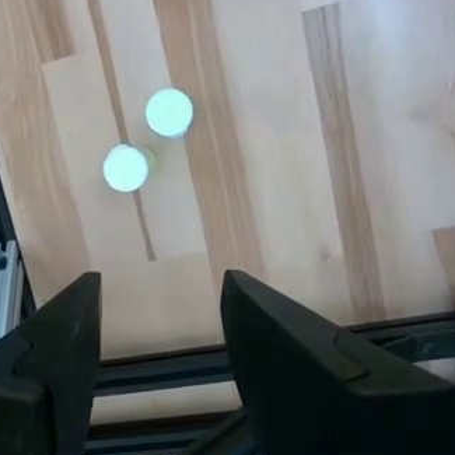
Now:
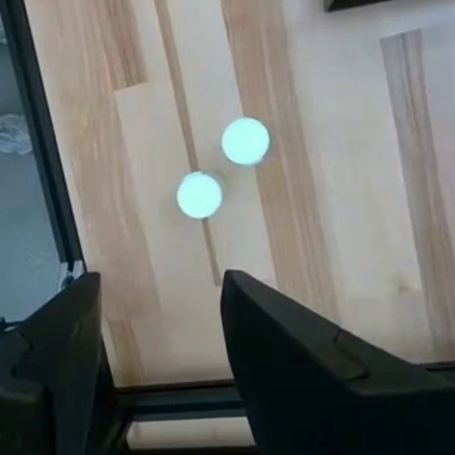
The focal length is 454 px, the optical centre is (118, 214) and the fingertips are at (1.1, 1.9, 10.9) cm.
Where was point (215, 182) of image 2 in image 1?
[140, 154]
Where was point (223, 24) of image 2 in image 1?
out of view
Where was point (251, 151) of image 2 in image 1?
[175, 123]
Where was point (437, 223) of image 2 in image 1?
[356, 193]
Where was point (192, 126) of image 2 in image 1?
[121, 98]
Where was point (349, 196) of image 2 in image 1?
[274, 168]
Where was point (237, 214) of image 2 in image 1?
[166, 187]
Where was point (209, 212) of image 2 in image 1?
[136, 185]
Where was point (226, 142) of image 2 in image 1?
[149, 113]
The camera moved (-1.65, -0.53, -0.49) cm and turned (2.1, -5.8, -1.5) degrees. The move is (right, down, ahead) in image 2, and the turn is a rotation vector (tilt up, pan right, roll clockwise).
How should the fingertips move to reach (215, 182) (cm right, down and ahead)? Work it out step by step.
Match in image 1: (140, 154)
Lens distortion: small
With the camera's turn undone = (140, 154) rotated by (-2.1, 5.8, 1.5) degrees = (188, 172)
Disparity in x = 188 - 215 = -27 px
Pixels from centre = 188 - 118 = 70 px
Depth = (focal length · move right - pixels from centre · move ahead) / disparity = (454 · (-1.65) - 70 · (-0.49)) / (-27) = (-749.1 - (-34.3)) / (-27) = -714.8 / (-27) = 26.5 cm
Right of the camera = (x - centre x) · depth / focal length = (215 - 118) · 26.5 / 454 = 5.7 cm
Down from the camera = (y - centre y) · depth / focal length = (182 - 214) · 26.5 / 454 = -1.9 cm
Offset = (right, down, depth) - fingertips = (5.7, -1.9, 26.5) - (1.1, 1.9, 10.9) = (4.6, -3.8, 15.6) cm
Is that point where the fingertips would close? no
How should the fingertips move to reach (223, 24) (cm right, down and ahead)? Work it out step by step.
Match in image 1: out of view, so can't triangulate
Estimated depth ≈ 31.1 cm
Right of the camera = (x - centre x) · depth / focal length = (223 - 118) · 31.1 / 454 = 7.2 cm
Down from the camera = (y - centre y) · depth / focal length = (24 - 214) · 31.1 / 454 = -13.0 cm
Offset = (right, down, depth) - fingertips = (7.2, -13.0, 31.1) - (1.1, 1.9, 10.9) = (6.1, -14.9, 20.2) cm
Is that point where the fingertips would close? no
